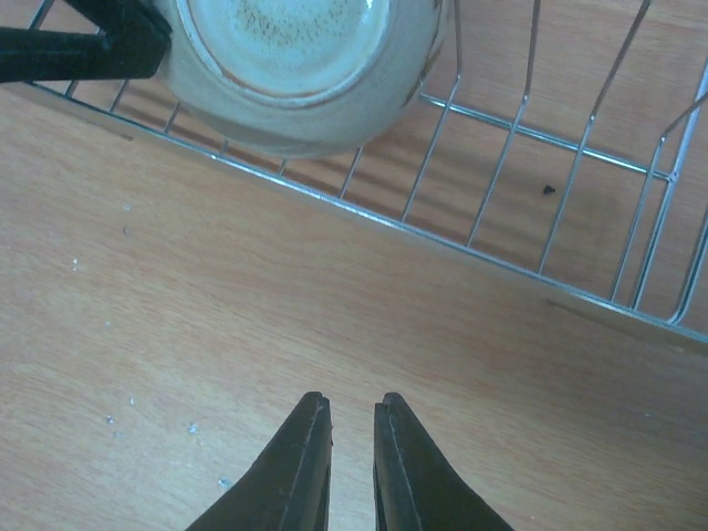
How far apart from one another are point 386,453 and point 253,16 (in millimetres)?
112

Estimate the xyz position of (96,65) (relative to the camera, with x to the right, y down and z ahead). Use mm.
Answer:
(-70, -54, 118)

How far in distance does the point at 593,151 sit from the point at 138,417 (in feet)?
0.84

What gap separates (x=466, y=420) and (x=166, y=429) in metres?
0.14

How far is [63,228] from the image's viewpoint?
0.23 m

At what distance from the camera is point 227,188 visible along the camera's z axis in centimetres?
22.5

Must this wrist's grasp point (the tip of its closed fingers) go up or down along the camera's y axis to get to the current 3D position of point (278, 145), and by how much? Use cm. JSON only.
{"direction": "up", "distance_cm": 7.0}

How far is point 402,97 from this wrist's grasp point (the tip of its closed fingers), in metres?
0.09

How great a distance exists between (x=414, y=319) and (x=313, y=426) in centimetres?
13.6

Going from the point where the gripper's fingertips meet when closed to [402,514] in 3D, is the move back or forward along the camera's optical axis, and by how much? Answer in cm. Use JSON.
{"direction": "back", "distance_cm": 4.1}

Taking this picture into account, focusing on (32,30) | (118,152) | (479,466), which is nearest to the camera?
(32,30)

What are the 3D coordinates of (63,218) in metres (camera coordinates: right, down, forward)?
(-0.153, -0.023, 0.230)

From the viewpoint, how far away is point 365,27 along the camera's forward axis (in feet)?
0.37

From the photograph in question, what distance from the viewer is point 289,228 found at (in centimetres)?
21.8

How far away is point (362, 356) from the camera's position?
0.20 meters

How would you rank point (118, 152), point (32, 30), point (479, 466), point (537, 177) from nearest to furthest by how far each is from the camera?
point (32, 30) → point (479, 466) → point (537, 177) → point (118, 152)

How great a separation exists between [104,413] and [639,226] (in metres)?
0.27

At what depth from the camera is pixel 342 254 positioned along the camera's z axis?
21.4cm

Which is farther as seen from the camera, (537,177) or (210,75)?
(537,177)

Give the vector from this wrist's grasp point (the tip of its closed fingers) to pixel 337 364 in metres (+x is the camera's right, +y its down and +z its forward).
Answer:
(-0.007, 0.014, 0.109)

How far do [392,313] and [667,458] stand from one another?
0.13m

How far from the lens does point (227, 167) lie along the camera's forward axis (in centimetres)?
22.7

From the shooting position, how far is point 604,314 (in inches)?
7.81

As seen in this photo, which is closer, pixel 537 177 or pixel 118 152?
pixel 537 177

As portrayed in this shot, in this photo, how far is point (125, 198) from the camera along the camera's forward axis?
0.23m

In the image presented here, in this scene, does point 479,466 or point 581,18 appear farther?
point 581,18

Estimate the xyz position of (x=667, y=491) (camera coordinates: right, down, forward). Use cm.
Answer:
(13.5, 9.8, 18.3)
